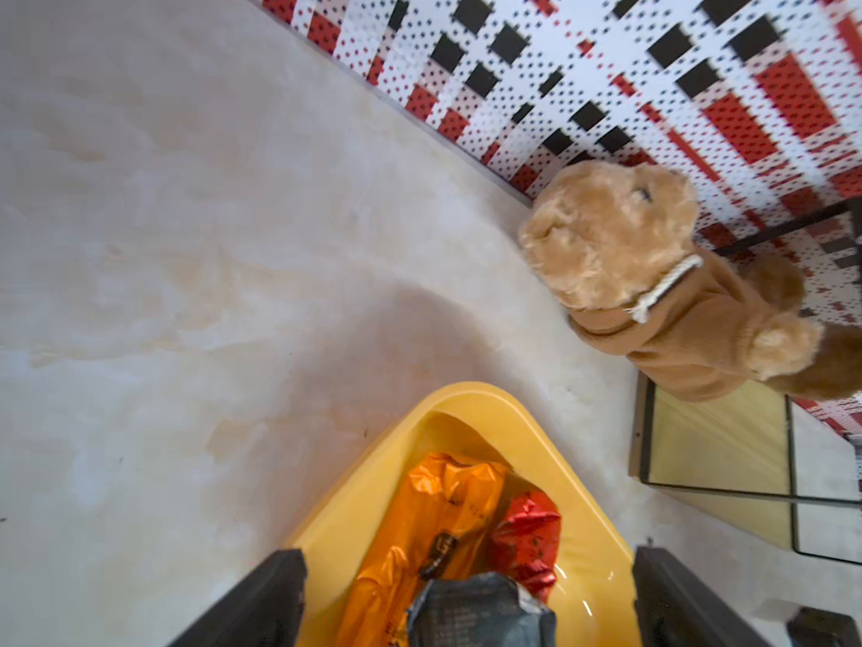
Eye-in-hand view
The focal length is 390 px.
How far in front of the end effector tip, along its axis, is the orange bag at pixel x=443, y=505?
Roughly 107 mm.
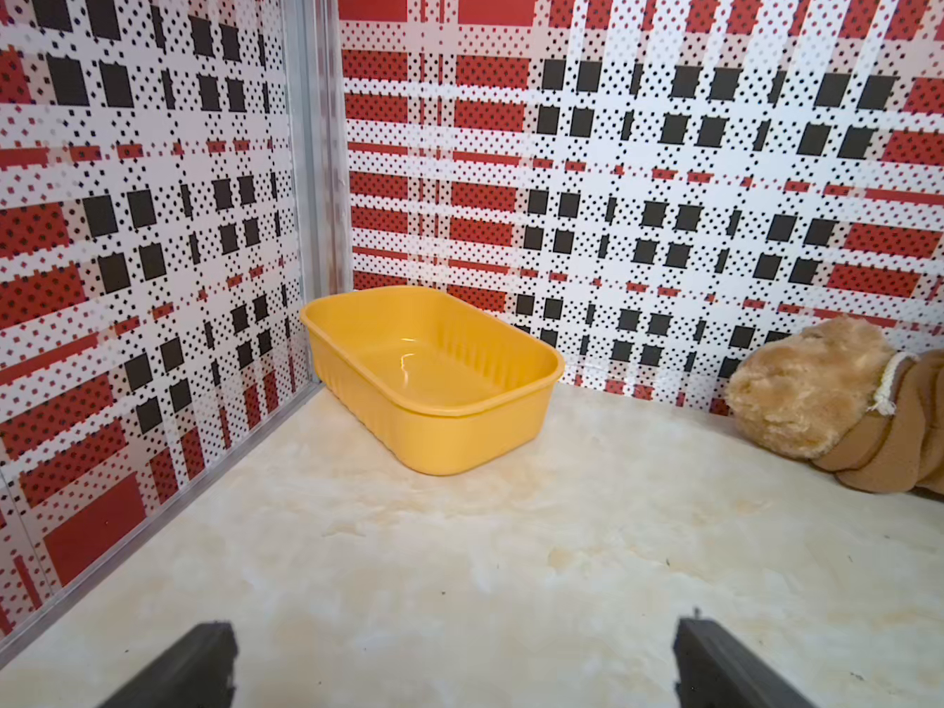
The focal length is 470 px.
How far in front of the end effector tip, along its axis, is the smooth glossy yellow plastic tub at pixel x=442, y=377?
Roughly 384 mm.
